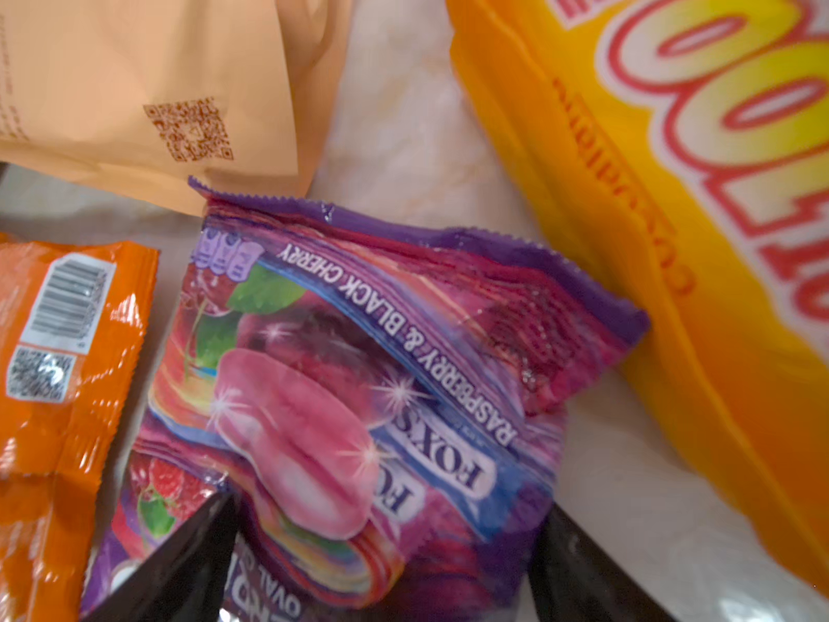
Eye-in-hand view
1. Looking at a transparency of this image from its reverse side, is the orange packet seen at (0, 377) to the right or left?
right
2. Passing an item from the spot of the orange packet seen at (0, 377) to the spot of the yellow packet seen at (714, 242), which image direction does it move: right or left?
right
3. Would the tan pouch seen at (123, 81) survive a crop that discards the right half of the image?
yes
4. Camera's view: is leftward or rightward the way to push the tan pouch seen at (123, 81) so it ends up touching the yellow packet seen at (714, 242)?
rightward
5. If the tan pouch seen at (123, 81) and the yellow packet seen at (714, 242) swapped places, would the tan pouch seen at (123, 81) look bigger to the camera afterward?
yes
